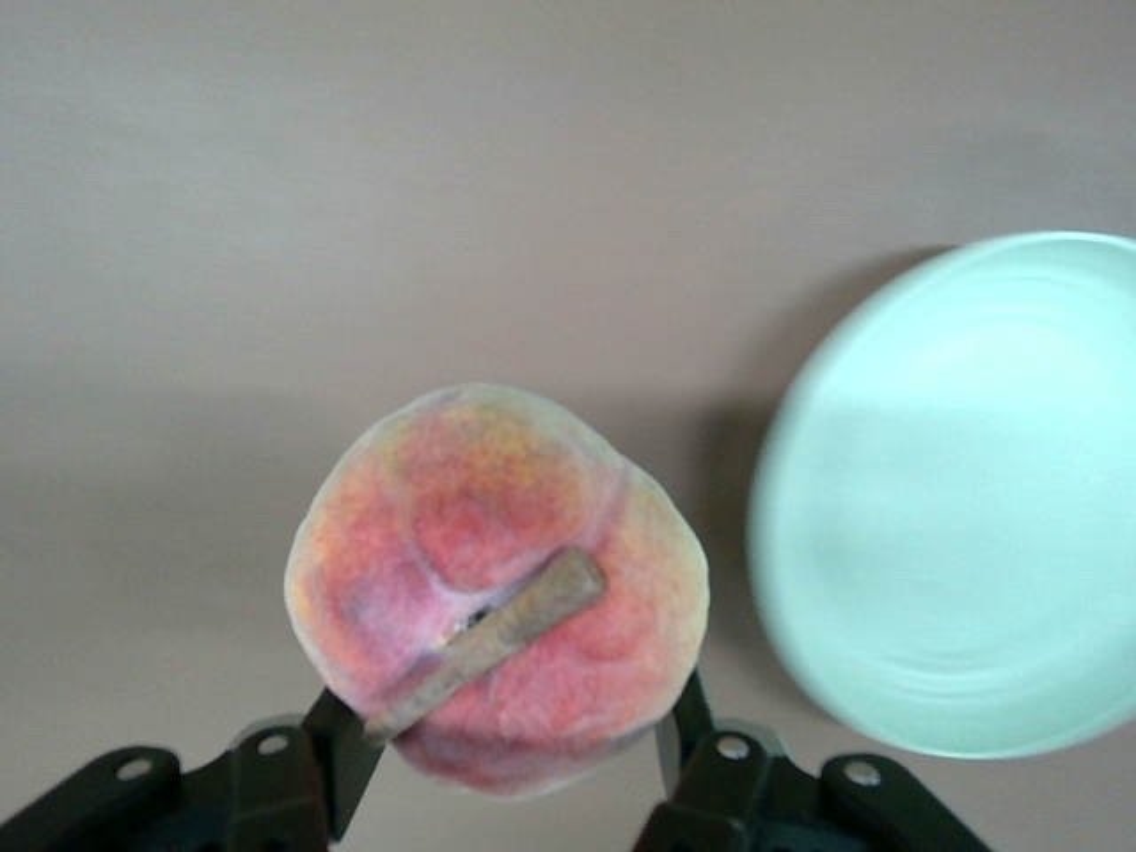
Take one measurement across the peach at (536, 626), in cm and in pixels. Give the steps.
Real size ≈ 7.0 cm
Edge pixels: (348, 450), (646, 728)
Apparent size = √((646 - 348)² + (728 - 450)²) = 408 px
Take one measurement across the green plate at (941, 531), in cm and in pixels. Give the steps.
Real size ≈ 21.6 cm
Edge pixels: (941, 256), (941, 753)
Apparent size = 753 - 256 = 497 px
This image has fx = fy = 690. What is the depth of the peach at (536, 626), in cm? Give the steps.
Distance = focal length × real size / apparent size = 690 × 7.0 / 408 = 11.8 cm
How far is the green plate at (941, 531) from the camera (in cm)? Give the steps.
Distance = focal length × real size / apparent size = 690 × 21.6 / 497 = 30.0 cm
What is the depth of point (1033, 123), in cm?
27.8
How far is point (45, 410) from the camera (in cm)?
26.8
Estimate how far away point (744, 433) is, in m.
0.292
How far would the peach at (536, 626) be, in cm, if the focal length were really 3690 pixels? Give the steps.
Distance = focal length × real size / apparent size = 3690 × 7.0 / 408 = 63.3 cm
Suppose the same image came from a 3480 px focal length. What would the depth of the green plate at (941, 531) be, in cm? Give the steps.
Distance = focal length × real size / apparent size = 3480 × 21.6 / 497 = 151.2 cm
